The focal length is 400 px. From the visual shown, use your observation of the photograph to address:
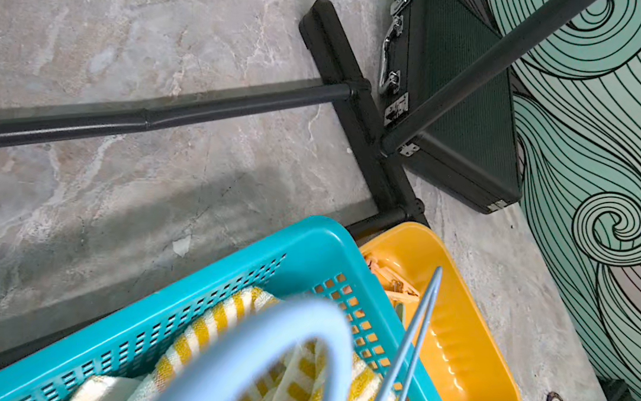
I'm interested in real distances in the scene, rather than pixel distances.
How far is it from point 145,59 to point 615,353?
2.656ft

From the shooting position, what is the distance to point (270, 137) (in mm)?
453

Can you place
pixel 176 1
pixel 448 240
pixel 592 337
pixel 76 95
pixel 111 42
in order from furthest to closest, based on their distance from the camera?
pixel 592 337 > pixel 448 240 > pixel 176 1 > pixel 111 42 > pixel 76 95

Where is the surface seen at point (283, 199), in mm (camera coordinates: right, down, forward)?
(-42, 1, 432)

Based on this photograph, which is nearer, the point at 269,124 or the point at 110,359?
the point at 110,359

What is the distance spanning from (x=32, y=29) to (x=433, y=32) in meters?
0.47

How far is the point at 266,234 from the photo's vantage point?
40.3 centimetres

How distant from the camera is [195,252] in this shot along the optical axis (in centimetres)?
35.7

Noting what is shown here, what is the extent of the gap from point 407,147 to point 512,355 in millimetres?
302

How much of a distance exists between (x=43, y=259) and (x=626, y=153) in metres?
0.75

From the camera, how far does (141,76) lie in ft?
1.29

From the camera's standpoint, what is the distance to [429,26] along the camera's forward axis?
0.58 meters

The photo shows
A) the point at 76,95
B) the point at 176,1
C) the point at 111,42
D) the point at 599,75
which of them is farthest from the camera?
the point at 599,75

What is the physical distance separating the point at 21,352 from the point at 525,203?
2.482 ft

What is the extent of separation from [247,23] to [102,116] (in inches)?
8.92

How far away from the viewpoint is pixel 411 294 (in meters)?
0.47

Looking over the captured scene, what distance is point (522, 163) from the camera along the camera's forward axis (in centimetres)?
73.3

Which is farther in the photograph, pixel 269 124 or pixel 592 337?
pixel 592 337

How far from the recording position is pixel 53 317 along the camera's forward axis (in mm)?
280

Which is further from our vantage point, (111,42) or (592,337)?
(592,337)

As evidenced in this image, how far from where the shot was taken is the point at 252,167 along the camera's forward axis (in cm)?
42.5

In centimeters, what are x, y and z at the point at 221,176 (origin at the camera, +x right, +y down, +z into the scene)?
(-10.2, -2.1, 40.1)

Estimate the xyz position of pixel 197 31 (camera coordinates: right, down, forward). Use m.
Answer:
(-0.137, -0.171, 0.451)
